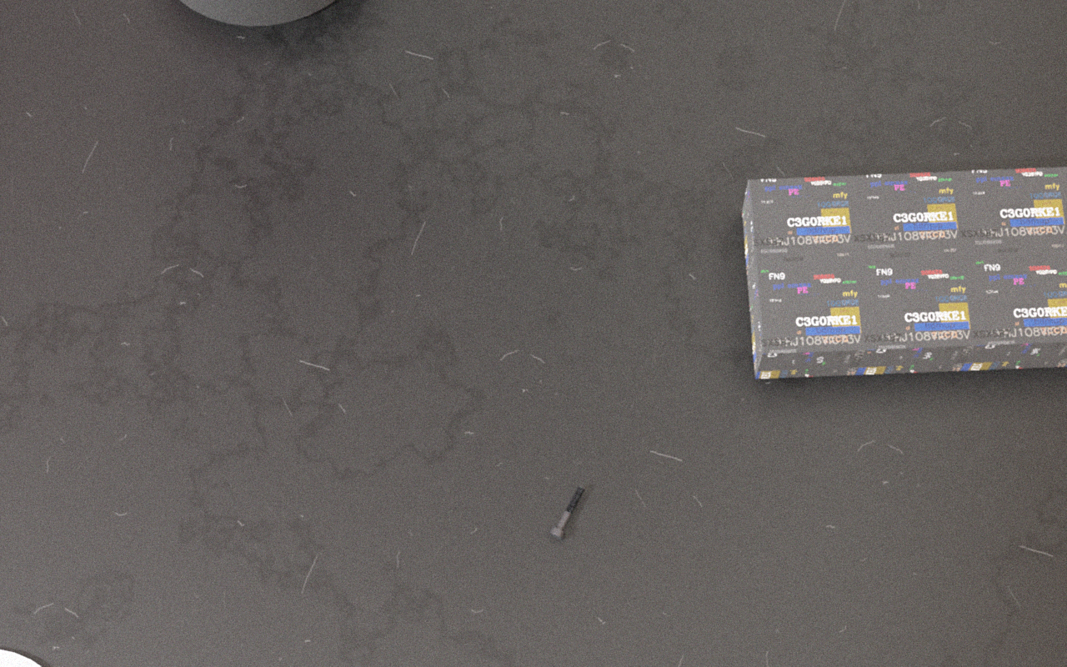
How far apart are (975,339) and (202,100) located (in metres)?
0.414

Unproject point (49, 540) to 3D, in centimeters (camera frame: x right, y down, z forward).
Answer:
(-23.3, 10.0, 81.9)

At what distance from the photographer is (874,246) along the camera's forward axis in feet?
2.673

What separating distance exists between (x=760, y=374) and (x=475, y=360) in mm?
140

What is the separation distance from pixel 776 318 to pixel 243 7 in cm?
32.4

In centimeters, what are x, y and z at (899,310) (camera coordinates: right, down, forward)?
(17.3, -1.1, 80.3)

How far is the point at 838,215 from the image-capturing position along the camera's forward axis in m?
0.821

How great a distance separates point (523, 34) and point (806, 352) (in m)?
0.239

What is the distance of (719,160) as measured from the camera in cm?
87.5

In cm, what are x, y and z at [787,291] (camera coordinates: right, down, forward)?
(12.1, -2.0, 80.8)

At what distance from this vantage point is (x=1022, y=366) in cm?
82.9

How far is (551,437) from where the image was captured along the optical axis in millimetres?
828

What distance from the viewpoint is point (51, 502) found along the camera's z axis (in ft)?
2.708

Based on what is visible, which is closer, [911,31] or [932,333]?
[932,333]

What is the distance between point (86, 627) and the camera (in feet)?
2.638

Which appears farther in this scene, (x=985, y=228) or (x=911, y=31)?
(x=911, y=31)

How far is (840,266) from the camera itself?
2.663ft

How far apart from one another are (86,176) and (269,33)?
4.85 inches

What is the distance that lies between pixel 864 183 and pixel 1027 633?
226 millimetres

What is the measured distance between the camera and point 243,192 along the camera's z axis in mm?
878
